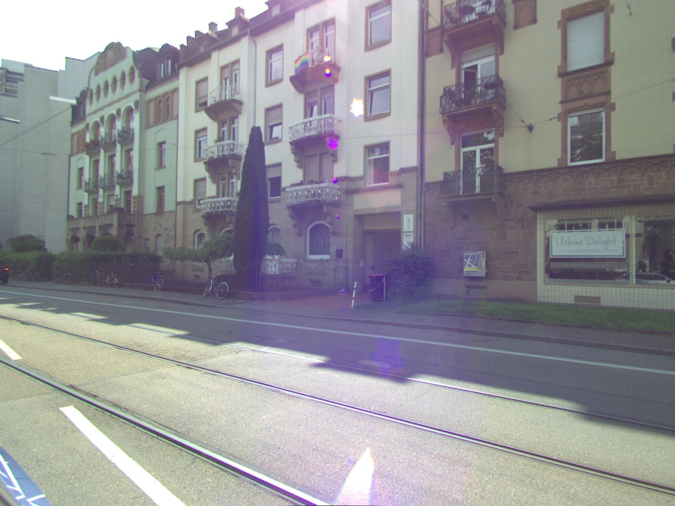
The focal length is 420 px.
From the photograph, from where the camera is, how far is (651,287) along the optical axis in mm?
14122

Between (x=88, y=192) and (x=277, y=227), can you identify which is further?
(x=88, y=192)

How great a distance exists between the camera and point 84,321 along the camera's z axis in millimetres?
10792

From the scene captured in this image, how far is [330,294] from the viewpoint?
1995cm

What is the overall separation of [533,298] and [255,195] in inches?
477

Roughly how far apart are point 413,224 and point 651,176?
8832mm

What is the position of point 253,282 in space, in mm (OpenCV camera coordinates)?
(-3716, 1268, 18654)

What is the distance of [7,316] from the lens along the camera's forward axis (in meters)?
11.6

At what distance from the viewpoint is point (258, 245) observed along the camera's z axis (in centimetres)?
1821

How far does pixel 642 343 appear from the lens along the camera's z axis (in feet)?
29.0

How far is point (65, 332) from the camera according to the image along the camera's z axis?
29.0 feet

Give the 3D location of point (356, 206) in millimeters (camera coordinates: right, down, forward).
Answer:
(973, -2292, 21199)

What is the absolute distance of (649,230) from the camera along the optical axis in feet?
59.6

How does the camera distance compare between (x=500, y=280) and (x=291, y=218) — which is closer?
(x=500, y=280)

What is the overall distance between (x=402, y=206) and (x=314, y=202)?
5221 mm

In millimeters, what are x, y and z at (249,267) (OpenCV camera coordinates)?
(-3766, 623, 18121)

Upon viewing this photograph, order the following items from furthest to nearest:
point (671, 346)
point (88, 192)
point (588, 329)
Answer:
point (88, 192) → point (588, 329) → point (671, 346)

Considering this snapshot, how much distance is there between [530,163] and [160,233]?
2676 cm

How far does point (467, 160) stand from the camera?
2346cm

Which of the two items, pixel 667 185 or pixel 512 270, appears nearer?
pixel 667 185

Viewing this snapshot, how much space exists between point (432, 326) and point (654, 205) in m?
9.37

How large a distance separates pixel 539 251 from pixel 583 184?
2.80 meters

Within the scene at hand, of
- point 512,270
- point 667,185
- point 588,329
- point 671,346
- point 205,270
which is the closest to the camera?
point 671,346
